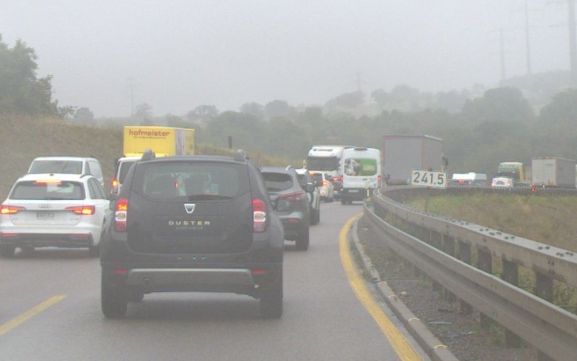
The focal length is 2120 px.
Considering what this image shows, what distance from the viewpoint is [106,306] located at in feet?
65.6

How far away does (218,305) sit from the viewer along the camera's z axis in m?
20.1

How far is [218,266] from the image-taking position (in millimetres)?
19963

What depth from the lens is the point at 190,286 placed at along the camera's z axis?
66.1 ft

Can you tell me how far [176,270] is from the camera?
20057 mm

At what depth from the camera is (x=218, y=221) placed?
20.0 meters

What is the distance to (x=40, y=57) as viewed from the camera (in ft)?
56.6
